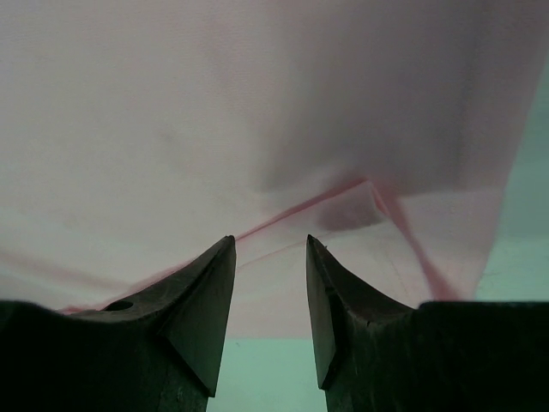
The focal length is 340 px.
The distance between the lens and the spot at x=36, y=301 is 29.6 cm.
The camera is separated from the spot at x=315, y=235 by 17.3 cm.
The z-distance from the camera to the spot at x=85, y=255 is 22.8 cm.
From where the picture was taken, the spot at x=66, y=154 is about 17.0 cm away.
Of the spot at x=322, y=67 and the spot at x=165, y=374, the one in front from the camera's view is the spot at x=165, y=374.
